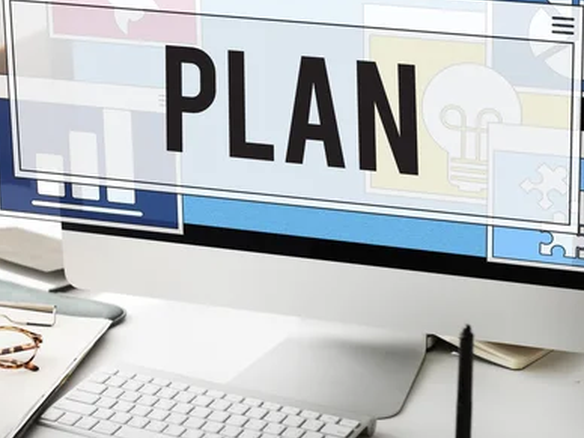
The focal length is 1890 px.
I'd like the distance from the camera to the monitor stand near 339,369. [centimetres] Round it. About 178 cm
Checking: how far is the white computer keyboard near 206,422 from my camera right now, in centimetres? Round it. About 167 cm
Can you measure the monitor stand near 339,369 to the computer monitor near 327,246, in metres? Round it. About 0.13 m
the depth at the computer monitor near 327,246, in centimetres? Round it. About 172 cm
